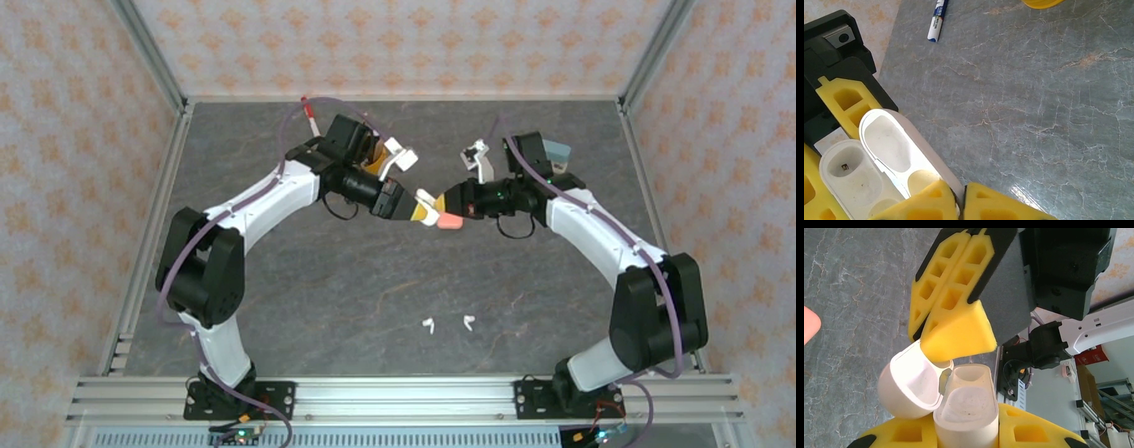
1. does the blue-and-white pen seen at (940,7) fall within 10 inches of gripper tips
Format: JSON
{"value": false}
